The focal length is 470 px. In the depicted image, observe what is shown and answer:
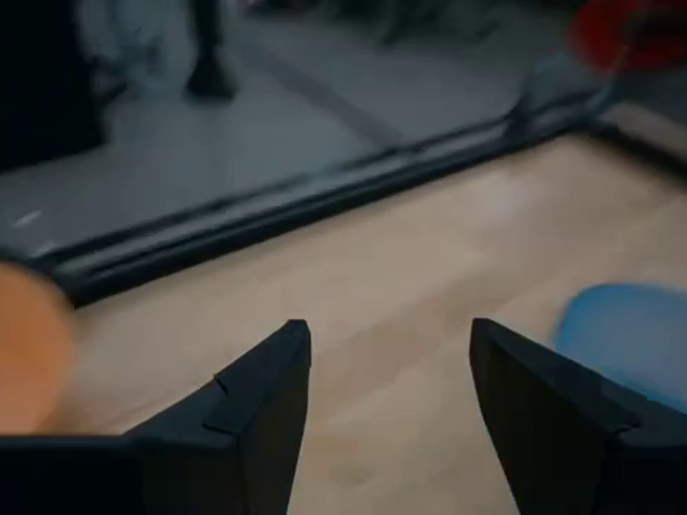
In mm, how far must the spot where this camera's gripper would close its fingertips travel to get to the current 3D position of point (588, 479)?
52

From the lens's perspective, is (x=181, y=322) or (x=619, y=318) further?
(x=619, y=318)

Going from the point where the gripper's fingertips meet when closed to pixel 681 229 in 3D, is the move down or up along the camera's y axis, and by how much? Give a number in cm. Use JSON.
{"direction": "up", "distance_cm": 5.1}

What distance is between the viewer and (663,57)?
253.4 cm

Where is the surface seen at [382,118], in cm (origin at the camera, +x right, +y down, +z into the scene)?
(20.0, -70.9, 235.7)

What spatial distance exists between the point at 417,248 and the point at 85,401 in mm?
288

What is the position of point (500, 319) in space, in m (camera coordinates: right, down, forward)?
(0.128, 0.051, 0.375)

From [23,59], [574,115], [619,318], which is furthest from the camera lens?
[23,59]

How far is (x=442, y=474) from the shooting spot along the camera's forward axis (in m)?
0.276

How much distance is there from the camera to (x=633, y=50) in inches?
94.67

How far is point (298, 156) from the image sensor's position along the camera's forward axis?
6.605 feet

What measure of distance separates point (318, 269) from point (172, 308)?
0.121 metres

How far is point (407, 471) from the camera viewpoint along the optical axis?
27.6cm

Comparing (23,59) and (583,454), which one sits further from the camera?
(23,59)

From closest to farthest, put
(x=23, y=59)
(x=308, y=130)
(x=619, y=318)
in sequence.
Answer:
(x=619, y=318)
(x=23, y=59)
(x=308, y=130)

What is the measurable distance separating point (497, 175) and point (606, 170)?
0.526 feet

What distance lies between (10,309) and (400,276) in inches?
10.89

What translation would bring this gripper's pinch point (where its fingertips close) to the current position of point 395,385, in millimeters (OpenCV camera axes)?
(24, 69, 210)

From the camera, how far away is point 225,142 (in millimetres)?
2048

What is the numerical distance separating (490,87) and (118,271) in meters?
2.903

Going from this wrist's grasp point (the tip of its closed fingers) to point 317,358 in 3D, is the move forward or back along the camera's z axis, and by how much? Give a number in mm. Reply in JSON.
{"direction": "forward", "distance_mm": 222}

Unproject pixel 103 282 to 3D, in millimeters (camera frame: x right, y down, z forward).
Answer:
(-177, 18, 343)

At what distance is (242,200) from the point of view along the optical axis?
1.742 meters

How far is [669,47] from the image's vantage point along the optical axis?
2.501 meters

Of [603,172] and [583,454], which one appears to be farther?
[603,172]

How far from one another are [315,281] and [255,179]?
153.9cm

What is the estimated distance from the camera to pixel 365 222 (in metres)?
0.452
